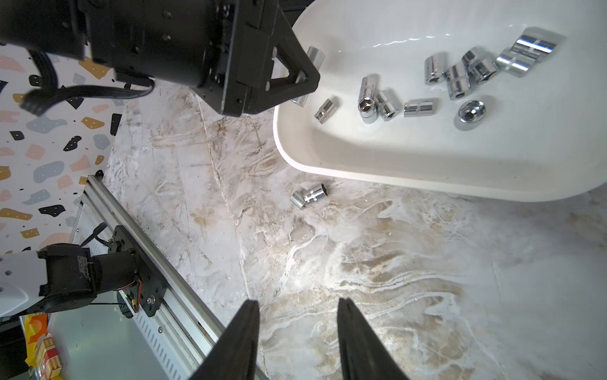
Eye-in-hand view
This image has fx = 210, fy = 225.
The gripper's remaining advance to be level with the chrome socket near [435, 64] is 18 centimetres.
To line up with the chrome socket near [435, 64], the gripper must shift right.
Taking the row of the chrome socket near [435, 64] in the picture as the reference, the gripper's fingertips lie below it.
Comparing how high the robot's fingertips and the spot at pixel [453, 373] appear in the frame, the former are higher.
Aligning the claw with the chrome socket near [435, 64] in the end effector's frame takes 13 centimetres right and 10 centimetres up.
